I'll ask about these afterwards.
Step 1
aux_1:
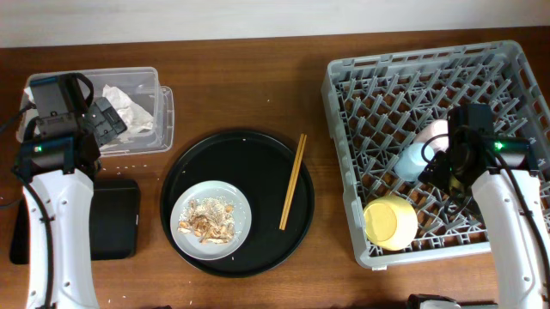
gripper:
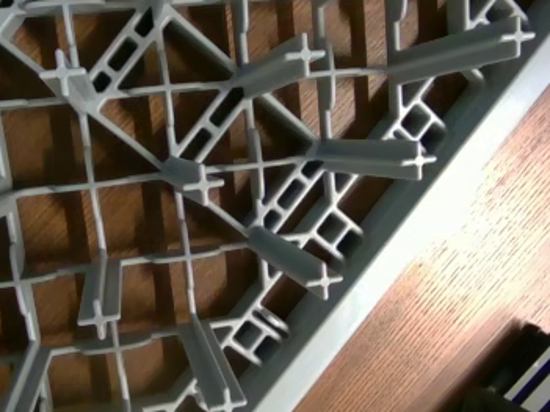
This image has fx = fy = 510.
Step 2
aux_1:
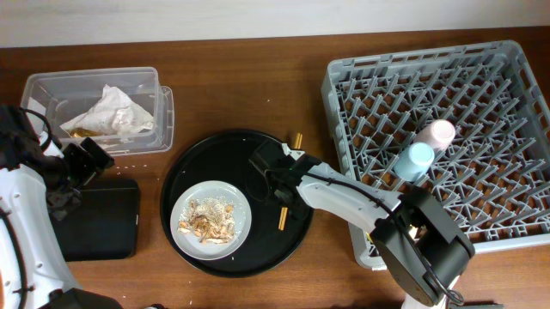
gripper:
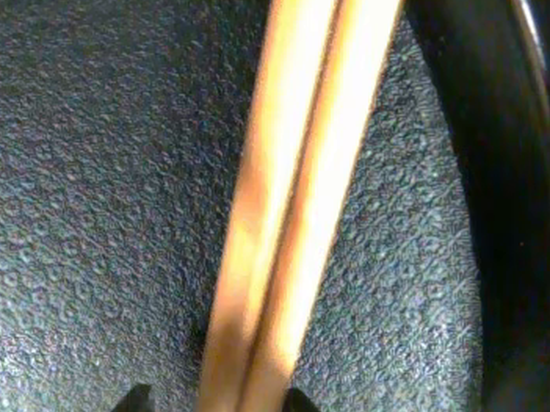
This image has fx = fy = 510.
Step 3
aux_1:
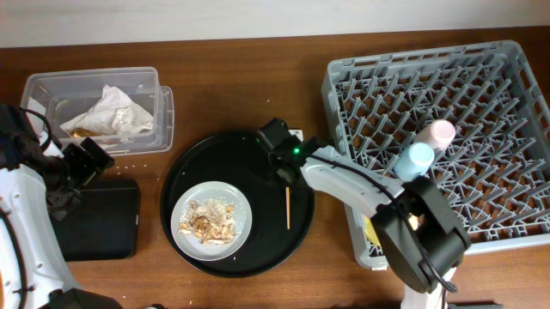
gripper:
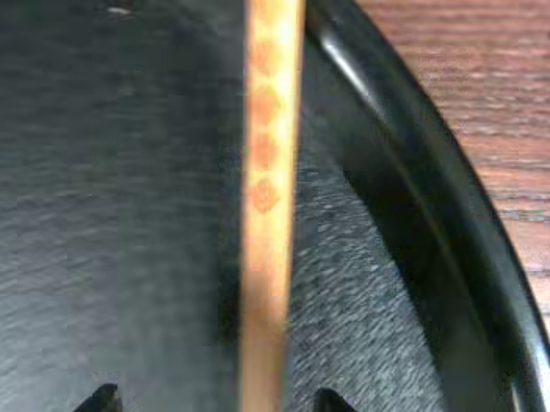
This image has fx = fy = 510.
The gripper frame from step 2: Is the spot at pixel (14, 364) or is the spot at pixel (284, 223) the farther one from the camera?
spot at pixel (14, 364)
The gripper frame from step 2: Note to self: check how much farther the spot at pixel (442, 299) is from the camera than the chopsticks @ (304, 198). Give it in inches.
1.0
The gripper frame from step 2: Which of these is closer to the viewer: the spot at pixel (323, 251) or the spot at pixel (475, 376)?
spot at pixel (323, 251)
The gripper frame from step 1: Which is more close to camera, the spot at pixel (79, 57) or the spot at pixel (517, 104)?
spot at pixel (79, 57)
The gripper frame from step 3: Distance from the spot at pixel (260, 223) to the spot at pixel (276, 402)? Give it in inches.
1.4
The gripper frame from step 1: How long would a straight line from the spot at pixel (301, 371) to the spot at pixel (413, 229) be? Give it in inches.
3.4
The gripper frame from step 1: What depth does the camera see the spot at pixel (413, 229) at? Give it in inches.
10.0
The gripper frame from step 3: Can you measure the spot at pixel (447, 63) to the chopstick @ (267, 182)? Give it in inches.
1.9
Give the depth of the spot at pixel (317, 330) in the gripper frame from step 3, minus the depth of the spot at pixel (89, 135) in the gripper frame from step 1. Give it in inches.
-4.4
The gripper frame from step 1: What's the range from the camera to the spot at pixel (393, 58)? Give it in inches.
9.8
